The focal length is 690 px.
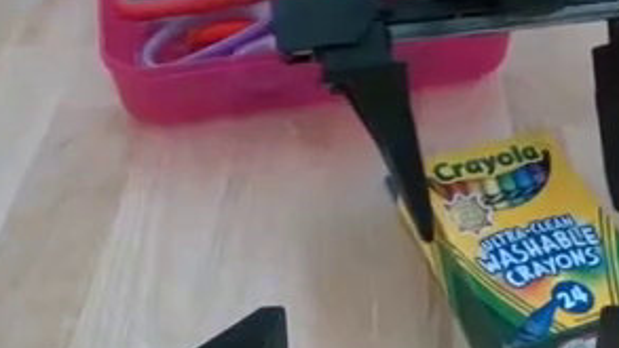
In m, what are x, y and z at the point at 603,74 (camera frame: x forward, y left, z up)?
(0.279, -0.124, 0.042)

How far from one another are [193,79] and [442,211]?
0.14 meters

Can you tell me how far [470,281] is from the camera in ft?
0.83

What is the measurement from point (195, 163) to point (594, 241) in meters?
0.19

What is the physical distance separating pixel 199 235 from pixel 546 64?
221mm

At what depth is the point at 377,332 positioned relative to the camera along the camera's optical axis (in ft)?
0.88

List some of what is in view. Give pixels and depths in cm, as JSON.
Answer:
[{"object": "yellow-green crayon box", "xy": [533, 258], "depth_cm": 25.9}]

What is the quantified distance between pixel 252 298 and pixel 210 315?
0.02 m

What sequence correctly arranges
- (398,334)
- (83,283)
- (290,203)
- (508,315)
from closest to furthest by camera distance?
(508,315), (398,334), (83,283), (290,203)

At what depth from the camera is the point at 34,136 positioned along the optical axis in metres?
0.35

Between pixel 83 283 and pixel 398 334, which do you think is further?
pixel 83 283

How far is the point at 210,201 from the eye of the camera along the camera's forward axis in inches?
12.62

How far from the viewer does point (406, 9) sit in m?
0.25

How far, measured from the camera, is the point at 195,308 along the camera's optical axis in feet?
0.92

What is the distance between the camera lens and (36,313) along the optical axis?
0.28 m

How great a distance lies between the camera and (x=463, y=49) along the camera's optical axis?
13.92 inches

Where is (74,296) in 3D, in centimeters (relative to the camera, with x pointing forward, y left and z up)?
(28.6, 9.4, -5.0)

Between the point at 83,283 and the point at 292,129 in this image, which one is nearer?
the point at 83,283
